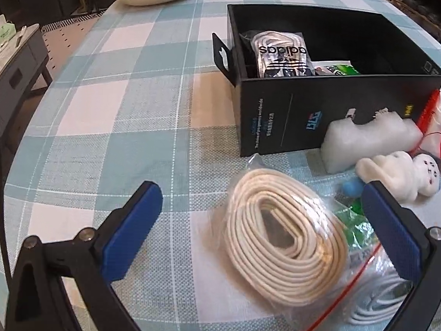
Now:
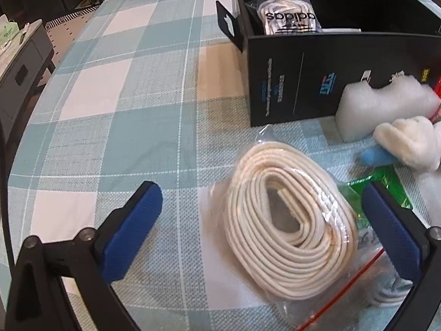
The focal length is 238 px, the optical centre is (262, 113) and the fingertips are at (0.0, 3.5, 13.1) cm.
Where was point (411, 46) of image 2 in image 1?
[395, 85]
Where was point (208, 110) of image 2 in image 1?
[201, 138]
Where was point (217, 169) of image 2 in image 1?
[209, 195]
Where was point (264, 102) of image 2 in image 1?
[254, 136]
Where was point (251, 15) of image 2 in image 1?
[245, 46]
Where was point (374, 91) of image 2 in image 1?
[357, 127]
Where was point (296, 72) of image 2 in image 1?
[285, 111]
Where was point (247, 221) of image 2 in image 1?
[244, 238]
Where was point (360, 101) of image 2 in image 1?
[344, 137]
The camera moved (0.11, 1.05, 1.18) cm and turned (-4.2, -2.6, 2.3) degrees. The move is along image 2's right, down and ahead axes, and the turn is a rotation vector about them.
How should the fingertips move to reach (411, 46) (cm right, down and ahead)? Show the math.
In image 1: (395, 85)
Lens distortion: too large to triangulate
Depth by eye ≈ 13.6 cm
Right of the camera ≈ 10.3 cm
Down from the camera ≈ -4.6 cm
Offset = (right, down, depth) - fingertips = (10.3, -4.6, 13.6) - (0.0, 3.5, 13.1) = (10.3, -8.1, 0.5) cm
If I closed now, would that point be between the fingertips? no
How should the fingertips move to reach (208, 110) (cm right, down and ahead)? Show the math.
In image 1: (201, 138)
Lens distortion: too large to triangulate
Depth by eye ≈ 18.3 cm
Right of the camera = (x - centre x) × depth / focal length = (208 - 262) × 18.3 / 238 = -4.2 cm
Down from the camera = (y - centre y) × depth / focal length = (110 - 113) × 18.3 / 238 = -0.2 cm
Offset = (right, down, depth) - fingertips = (-4.2, -0.2, 18.3) - (0.0, 3.5, 13.1) = (-4.2, -3.7, 5.2) cm
If I closed now, would that point be between the fingertips? no
